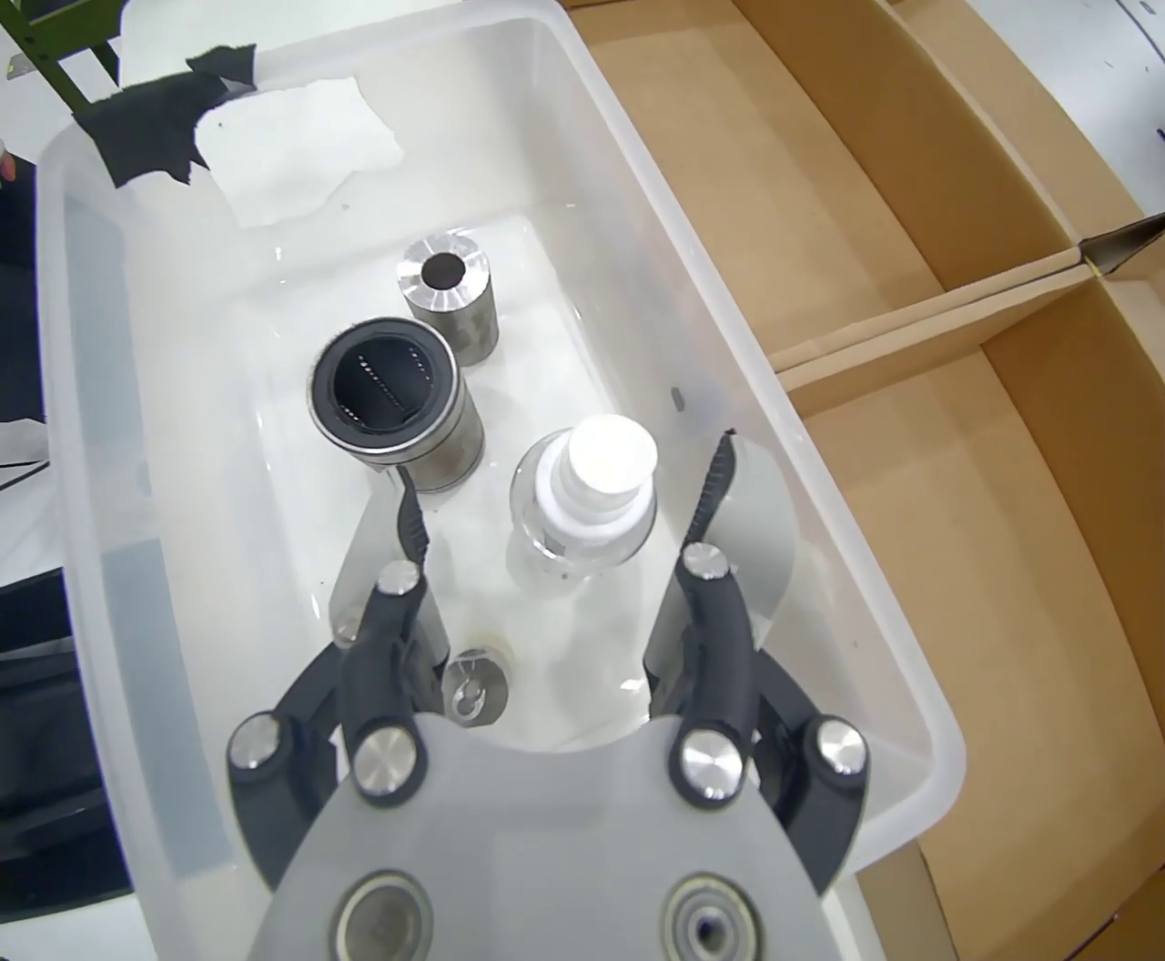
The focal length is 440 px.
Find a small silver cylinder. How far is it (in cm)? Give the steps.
Position in the image: (442, 275)
Endpoints: (426, 238), (485, 357)
Apparent size = √((485 − 426)² + (357 − 238)²) = 133 px
True size ≈ 5.8 cm
Depth = focal length × true size / apparent size = 440 × 5.8 / 133 = 19.2 cm
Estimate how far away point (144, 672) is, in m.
0.106
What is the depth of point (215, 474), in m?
0.201
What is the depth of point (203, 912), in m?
0.091
